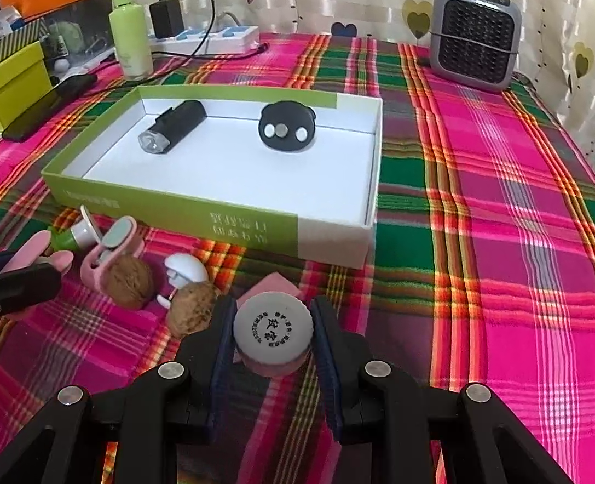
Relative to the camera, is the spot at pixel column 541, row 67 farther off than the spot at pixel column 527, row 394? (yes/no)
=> Yes
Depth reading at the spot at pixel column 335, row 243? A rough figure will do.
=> 18 cm
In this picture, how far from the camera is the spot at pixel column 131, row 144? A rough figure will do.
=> 28 cm
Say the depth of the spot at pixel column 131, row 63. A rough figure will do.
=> 37 cm
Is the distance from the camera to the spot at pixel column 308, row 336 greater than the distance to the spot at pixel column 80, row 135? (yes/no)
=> No
